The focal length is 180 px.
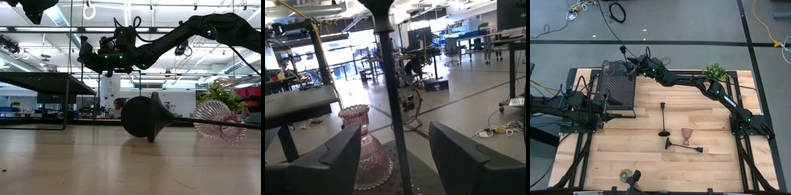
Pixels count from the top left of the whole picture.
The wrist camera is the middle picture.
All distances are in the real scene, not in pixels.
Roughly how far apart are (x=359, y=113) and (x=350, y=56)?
18.392ft

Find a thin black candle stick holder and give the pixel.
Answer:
(391, 93)

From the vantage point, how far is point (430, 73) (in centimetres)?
472.7

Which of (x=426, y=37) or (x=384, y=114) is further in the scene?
(x=426, y=37)

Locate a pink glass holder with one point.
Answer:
(362, 146)

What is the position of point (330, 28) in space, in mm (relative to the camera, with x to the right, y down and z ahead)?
(-2033, -2147, 5285)

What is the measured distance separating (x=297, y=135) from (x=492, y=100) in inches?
132.17

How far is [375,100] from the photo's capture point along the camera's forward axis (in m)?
3.998

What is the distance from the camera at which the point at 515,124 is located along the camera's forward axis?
2.199 m

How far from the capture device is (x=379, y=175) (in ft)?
0.707

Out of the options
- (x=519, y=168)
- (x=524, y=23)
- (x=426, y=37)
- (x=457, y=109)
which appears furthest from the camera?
(x=426, y=37)

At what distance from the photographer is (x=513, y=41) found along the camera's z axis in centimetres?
222.0

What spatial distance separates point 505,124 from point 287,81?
11.477ft

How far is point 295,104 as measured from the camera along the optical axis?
2.203ft

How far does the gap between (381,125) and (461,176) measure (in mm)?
2638

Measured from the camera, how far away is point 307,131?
9.920 feet

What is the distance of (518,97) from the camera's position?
2.642 meters

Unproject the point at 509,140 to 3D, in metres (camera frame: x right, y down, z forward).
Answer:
(1.172, 0.444, 1.928)

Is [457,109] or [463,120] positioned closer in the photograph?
[463,120]
